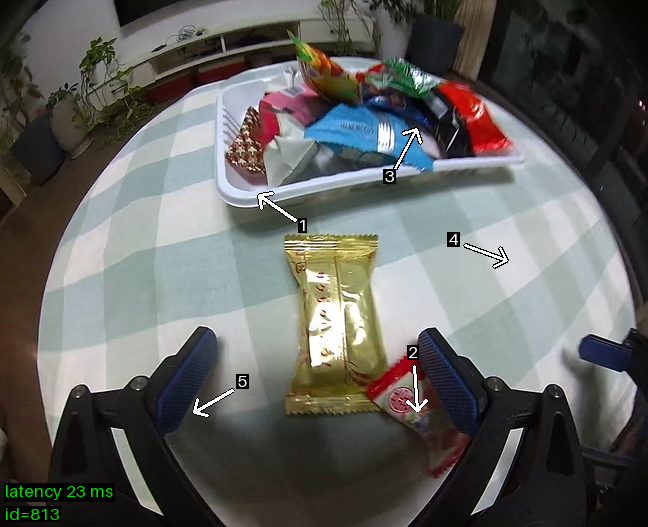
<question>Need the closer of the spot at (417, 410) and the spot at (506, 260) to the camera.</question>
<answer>The spot at (417, 410).</answer>
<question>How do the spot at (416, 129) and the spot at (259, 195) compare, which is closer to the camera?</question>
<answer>The spot at (259, 195).</answer>
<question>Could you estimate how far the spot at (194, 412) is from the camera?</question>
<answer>~10.5 cm.</answer>
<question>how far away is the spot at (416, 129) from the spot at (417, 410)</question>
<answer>~20.7 cm.</answer>
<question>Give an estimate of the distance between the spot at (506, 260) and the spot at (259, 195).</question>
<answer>~17.7 cm.</answer>
